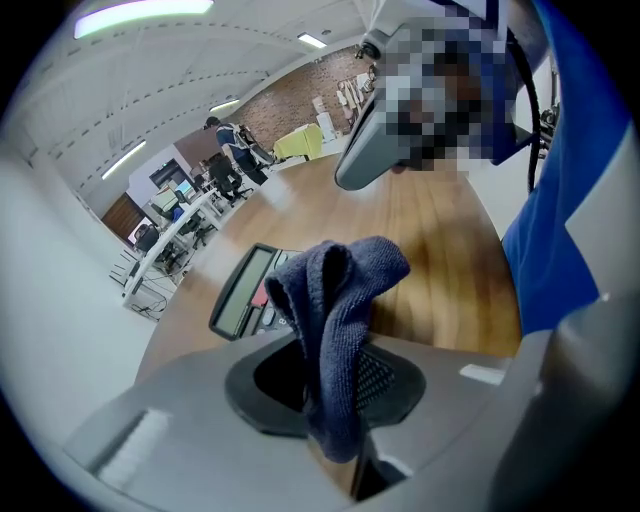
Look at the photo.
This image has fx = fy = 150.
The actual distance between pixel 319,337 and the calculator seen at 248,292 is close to 0.106m.
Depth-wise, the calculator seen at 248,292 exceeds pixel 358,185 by 0.031m.
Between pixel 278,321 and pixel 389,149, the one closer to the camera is pixel 389,149.
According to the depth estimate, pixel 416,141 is 0.069m from the camera.
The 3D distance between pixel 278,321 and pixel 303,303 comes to 0.072m.
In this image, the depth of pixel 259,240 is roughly 0.286m.
